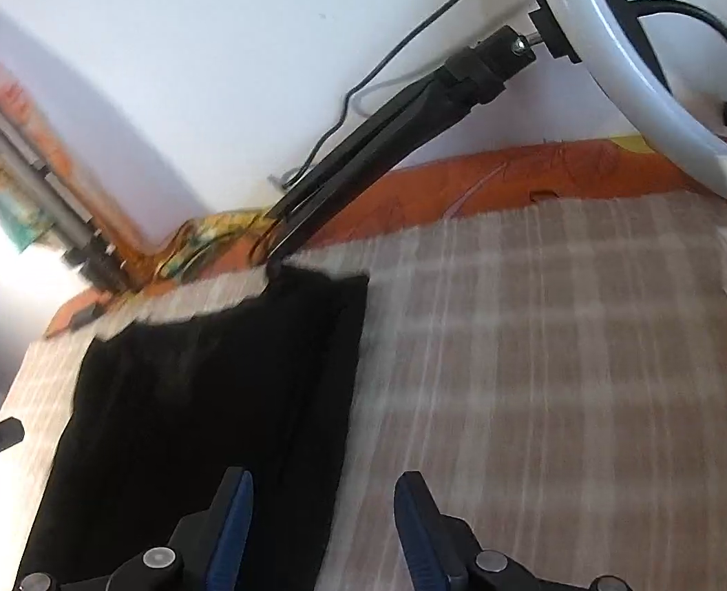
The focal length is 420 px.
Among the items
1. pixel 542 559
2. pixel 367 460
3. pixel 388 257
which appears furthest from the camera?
pixel 388 257

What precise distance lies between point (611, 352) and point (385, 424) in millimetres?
94

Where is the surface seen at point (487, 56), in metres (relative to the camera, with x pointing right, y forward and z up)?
(0.069, 0.194, 0.129)

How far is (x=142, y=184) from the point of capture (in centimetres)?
35.1

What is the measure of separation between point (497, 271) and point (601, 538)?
0.123 metres

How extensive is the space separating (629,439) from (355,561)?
0.345 ft

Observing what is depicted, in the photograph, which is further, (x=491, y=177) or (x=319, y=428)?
(x=491, y=177)

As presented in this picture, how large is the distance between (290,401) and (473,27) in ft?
0.767

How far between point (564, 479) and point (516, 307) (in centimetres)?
7.6

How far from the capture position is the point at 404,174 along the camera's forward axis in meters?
0.280

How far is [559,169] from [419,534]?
22.0 centimetres

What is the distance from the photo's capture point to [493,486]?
0.127 metres

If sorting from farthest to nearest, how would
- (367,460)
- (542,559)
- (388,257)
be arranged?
(388,257), (367,460), (542,559)

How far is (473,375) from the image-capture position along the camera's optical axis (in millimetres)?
159

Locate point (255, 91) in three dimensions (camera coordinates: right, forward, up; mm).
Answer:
(-74, 276, 151)

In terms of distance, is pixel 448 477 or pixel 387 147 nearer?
pixel 448 477

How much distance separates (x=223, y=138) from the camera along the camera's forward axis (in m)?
0.310

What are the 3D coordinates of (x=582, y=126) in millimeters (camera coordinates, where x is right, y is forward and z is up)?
(140, 228, 111)

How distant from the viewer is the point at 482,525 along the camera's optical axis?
0.119 m

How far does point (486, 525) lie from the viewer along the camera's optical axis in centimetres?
11.9

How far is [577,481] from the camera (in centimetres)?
11.6

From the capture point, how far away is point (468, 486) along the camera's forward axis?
0.429ft

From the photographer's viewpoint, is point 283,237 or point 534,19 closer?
point 534,19
